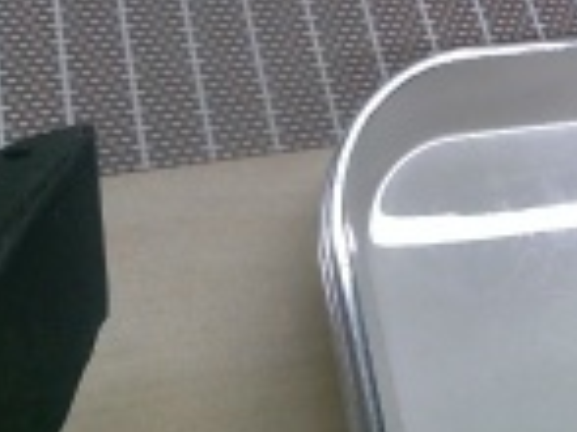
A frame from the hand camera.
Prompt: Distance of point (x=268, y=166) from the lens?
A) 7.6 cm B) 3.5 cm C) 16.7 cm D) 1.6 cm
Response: C

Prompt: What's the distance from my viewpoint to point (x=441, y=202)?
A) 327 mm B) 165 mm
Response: B

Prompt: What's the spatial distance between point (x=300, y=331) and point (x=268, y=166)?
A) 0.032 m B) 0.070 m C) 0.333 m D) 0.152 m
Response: A

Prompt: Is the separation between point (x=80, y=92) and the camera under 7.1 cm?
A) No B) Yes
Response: A

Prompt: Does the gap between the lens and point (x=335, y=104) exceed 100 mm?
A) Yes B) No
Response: A

